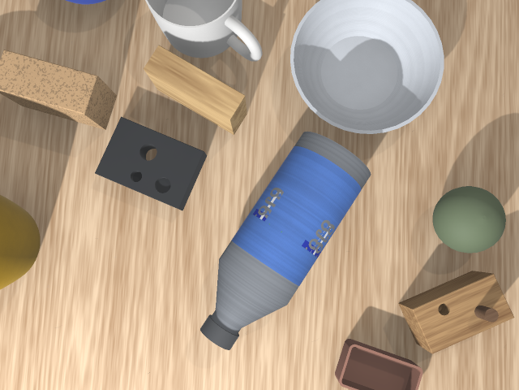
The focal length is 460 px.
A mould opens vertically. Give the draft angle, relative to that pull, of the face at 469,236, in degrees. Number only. 52
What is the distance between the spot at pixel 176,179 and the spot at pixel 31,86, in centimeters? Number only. 14.0
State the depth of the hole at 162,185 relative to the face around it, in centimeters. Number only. 0.4
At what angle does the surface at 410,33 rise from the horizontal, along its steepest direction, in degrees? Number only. 51
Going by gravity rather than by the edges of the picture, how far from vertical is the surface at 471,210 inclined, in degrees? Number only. 68
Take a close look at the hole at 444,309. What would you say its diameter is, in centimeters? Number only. 0.9
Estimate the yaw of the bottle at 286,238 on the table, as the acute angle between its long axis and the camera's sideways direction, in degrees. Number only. 56
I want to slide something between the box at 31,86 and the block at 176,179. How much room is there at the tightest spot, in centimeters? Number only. 1.6
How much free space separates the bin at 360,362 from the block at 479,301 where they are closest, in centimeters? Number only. 1.5
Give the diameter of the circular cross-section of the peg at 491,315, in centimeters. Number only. 1.0
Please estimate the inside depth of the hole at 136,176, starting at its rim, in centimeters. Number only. 0.8
